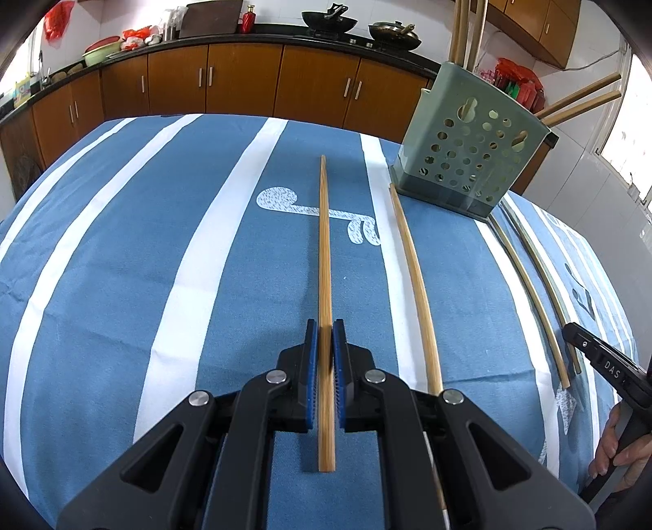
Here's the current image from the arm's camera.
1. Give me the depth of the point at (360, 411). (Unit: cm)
~6.3 cm
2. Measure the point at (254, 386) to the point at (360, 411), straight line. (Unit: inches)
~1.3 in
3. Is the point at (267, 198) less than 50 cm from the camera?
Yep
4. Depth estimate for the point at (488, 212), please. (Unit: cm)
~24.5 cm
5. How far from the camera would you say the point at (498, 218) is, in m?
~0.274 m
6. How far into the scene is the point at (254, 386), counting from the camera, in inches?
~2.7 in
